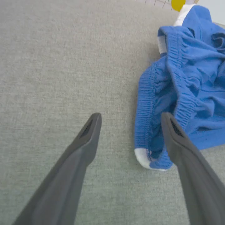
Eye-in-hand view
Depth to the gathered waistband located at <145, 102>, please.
Its depth is about 6.1 in.

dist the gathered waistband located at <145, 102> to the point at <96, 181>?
Close to 3.4 in.

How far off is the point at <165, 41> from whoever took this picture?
7.3 in or so.

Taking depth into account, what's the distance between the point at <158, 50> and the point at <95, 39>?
Close to 3.8 in.

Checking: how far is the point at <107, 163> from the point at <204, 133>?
It's about 4.2 in.

